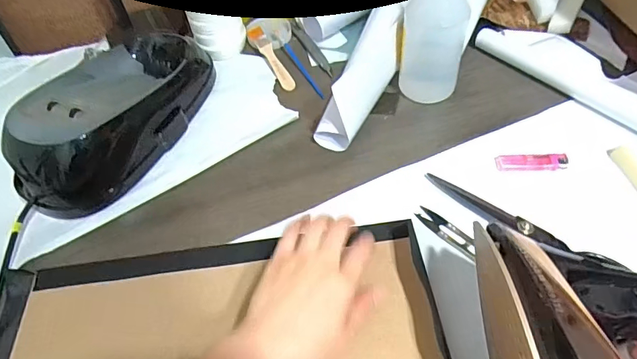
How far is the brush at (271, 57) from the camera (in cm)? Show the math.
Edges: (247, 27), (292, 90)
Physical size across the view ≈ 11.6 cm
Size in the image = √((292 - 247)² + (90 - 27)²) = 77 px
Focal length ≈ 450 px
Distance = focal length × physical size / size in the image = 450 × 11.6 / 77 = 67.8 cm
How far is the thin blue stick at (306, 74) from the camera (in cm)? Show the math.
Edges: (285, 44), (322, 99)
Physical size across the view ≈ 9.7 cm
Size in the image = √((322 - 285)² + (99 - 44)²) = 66 px
Distance = focal length × physical size / size in the image = 450 × 9.7 / 66 = 66.1 cm
